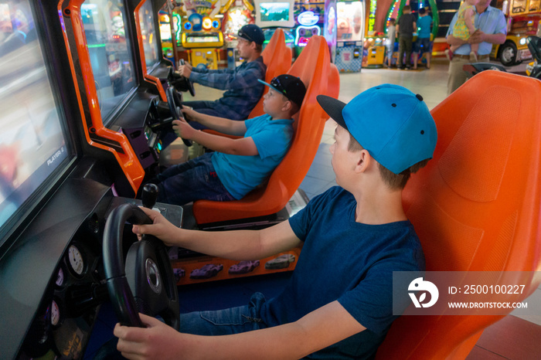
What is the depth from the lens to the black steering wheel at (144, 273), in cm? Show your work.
Opposite edges: (113, 209), (142, 326)
True size across the line of sight ≈ 26.4 cm
Size in pixels = √((142 - 113)² + (326 - 209)²) = 121 px
Focal length ≈ 370 px
Distance from the camera = focal length · true size / size in pixels = 370 · 26.4 / 121 = 80.7 cm
